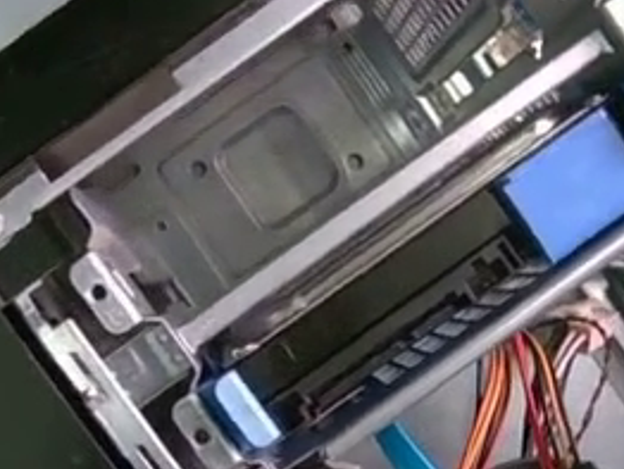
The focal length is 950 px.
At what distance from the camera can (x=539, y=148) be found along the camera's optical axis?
20.1 cm

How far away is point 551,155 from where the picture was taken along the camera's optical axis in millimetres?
200

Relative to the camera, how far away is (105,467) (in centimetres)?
17.4

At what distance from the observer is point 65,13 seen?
177mm

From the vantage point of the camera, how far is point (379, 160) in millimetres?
354

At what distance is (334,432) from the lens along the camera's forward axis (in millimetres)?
204

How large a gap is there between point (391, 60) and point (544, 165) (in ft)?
0.524

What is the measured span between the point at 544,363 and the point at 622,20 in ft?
0.425

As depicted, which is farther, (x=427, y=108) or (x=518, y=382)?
(x=427, y=108)

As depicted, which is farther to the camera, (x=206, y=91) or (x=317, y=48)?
(x=317, y=48)

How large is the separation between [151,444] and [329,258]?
2.17 inches

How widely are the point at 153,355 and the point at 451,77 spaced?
160 mm

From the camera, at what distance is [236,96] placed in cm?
35.2

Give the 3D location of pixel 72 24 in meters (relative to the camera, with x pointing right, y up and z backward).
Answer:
(-0.045, 0.039, -0.177)

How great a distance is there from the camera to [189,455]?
0.621 ft

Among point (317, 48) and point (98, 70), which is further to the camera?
point (317, 48)

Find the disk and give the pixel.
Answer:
[415, 320]

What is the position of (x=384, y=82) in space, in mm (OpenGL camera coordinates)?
(26, 55, -357)
